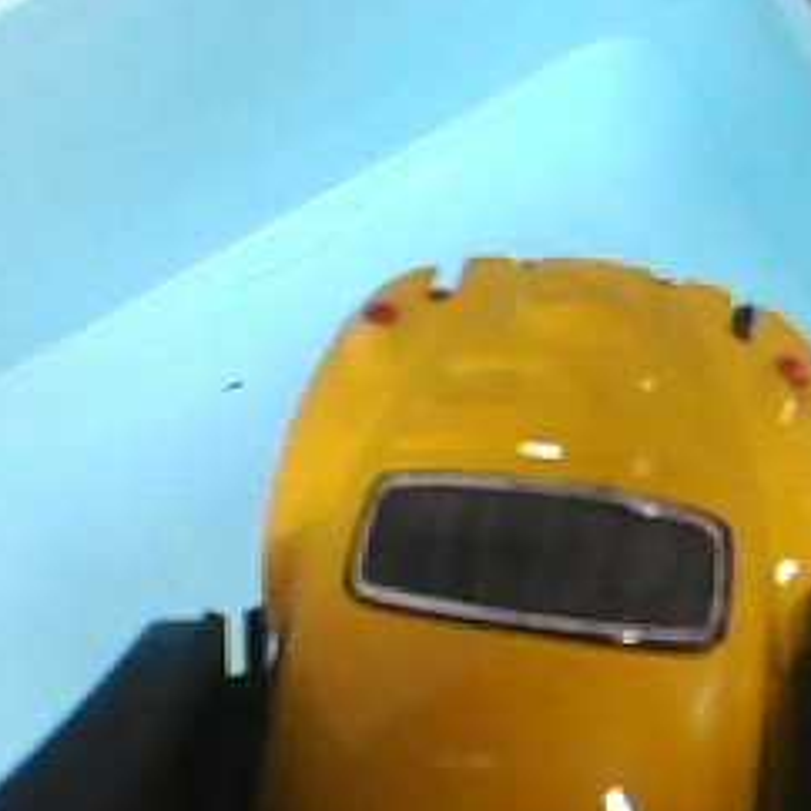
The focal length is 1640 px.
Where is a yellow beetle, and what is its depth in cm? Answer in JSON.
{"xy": [557, 534], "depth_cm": 11.2}
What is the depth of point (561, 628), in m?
0.11
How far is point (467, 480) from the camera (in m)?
0.11
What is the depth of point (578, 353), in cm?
12.2
